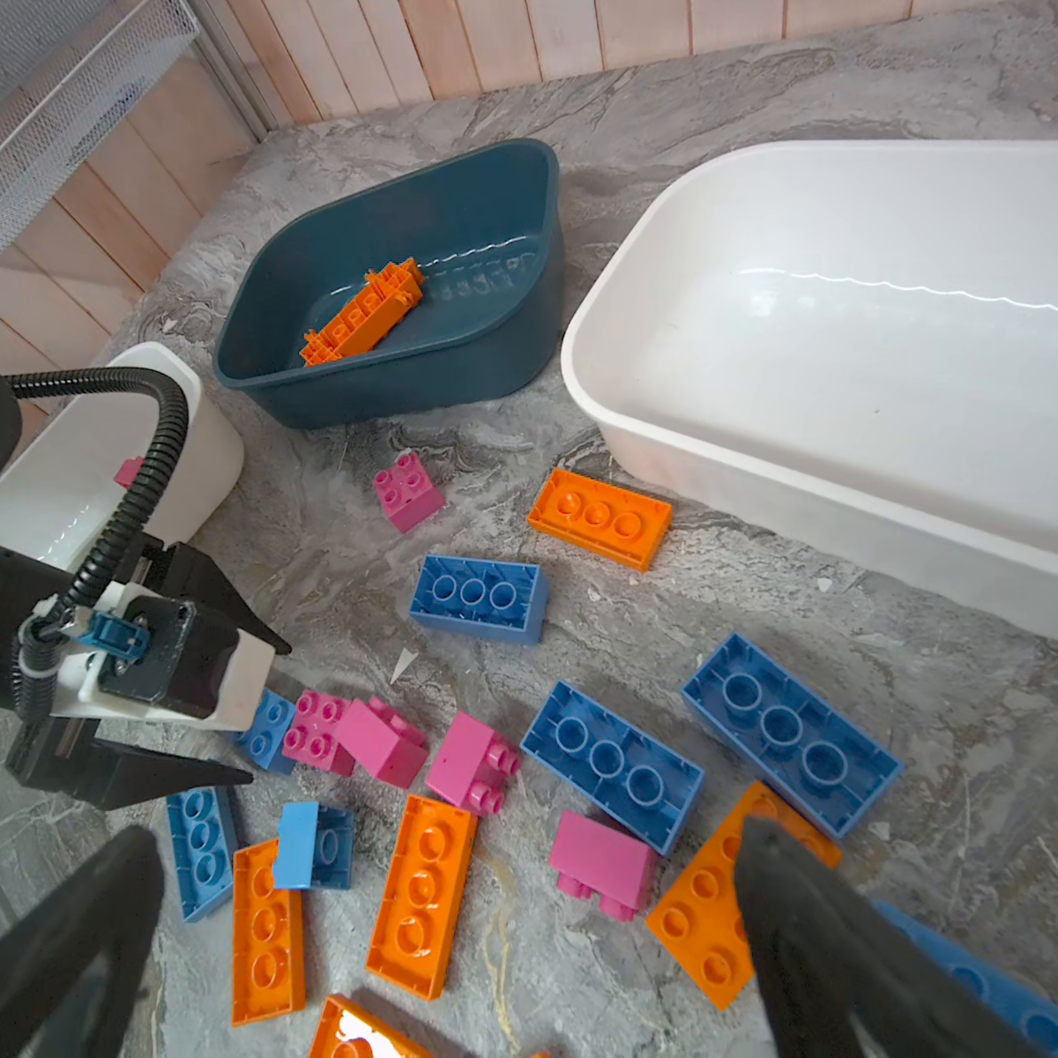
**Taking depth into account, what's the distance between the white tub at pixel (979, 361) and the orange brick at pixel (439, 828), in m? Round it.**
Around 0.30 m.

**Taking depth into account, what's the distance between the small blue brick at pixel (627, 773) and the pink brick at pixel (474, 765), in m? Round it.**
Around 0.06 m.

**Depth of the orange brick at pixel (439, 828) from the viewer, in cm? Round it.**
Around 25 cm.

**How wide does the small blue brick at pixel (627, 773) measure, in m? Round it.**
Around 0.03 m.

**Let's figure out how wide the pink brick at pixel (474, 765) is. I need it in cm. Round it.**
Around 3 cm.

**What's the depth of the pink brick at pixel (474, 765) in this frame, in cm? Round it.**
Around 24 cm.

